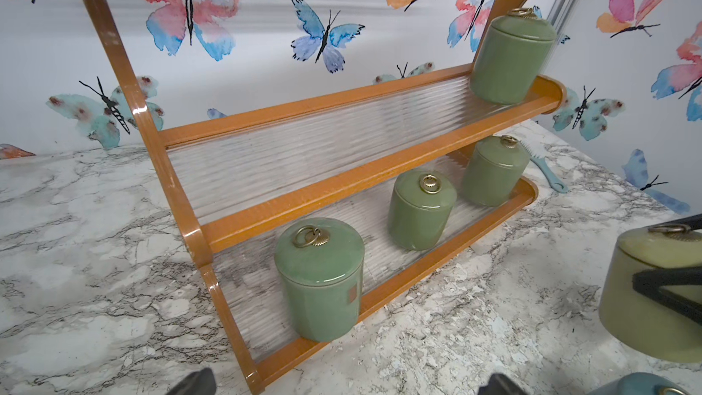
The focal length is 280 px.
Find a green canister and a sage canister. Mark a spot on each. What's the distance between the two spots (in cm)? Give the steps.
Green canister: at (319, 248), depth ≈ 23.7 cm
Sage canister: at (518, 39), depth ≈ 31.2 cm
Gap in the image plane ≈ 29.8 cm
Depth gap = 31.2 - 23.7 = 7.5 cm
Straight-line distance = sqrt(gap in the image plane^2 + depth gap^2) = sqrt(29.8^2 + 7.5^2) = 30.7 cm
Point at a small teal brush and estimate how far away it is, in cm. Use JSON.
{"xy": [538, 157], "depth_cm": 59.7}
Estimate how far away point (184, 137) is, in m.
0.255
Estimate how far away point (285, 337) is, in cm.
29.7
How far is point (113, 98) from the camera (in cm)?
44.6
